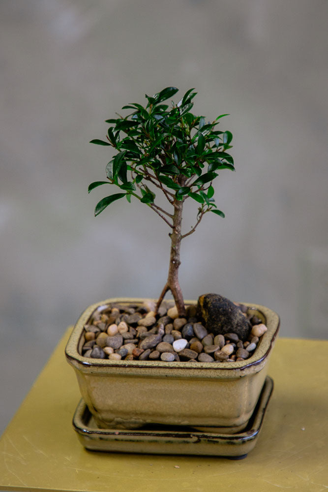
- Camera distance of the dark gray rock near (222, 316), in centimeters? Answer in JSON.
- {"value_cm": 68.2}
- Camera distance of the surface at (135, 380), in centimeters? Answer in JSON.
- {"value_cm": 64.1}
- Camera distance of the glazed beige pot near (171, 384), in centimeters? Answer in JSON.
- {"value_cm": 63.8}
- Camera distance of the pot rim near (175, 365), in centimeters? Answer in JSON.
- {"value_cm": 63.1}
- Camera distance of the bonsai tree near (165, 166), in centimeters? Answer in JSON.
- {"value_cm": 65.4}
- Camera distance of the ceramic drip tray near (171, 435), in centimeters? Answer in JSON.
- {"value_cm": 65.0}
